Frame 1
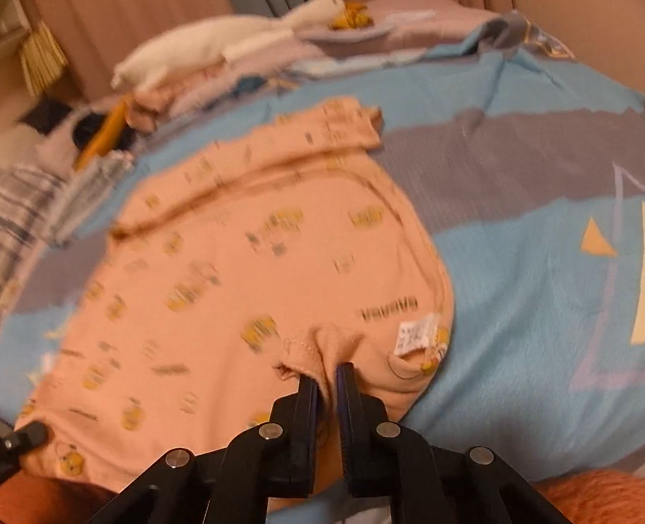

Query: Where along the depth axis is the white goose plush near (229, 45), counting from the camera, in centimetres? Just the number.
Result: 68.1
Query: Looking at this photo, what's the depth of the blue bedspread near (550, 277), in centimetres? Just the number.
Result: 13.7
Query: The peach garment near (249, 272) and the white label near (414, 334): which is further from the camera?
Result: peach garment
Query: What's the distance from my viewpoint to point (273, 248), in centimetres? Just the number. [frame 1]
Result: 21.7
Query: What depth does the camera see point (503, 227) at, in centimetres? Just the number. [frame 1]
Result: 16.9
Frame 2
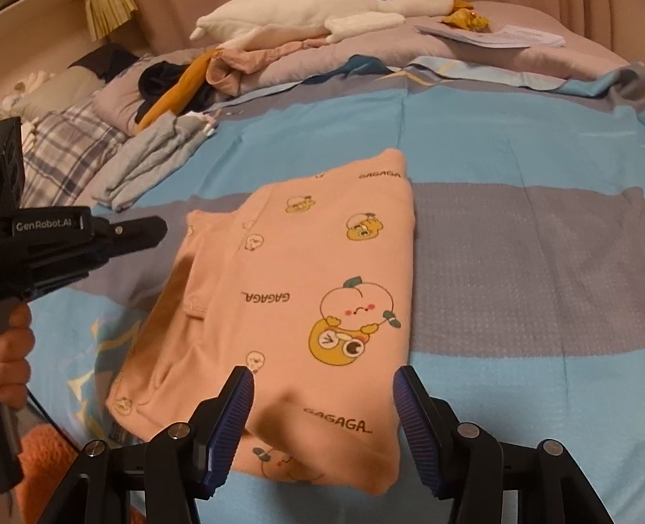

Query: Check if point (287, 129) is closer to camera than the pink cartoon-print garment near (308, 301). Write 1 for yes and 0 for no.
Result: 0
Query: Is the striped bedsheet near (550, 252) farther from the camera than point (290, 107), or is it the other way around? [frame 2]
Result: point (290, 107)
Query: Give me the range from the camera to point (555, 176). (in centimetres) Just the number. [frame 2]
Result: 22.0
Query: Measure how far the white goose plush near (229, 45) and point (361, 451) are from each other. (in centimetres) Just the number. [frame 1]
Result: 95.2
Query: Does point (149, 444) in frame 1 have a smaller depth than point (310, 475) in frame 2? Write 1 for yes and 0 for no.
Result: 0
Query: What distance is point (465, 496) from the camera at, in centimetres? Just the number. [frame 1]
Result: 5.2
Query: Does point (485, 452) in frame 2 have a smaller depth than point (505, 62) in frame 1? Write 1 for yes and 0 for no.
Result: 1
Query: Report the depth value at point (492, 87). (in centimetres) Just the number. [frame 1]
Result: 30.1
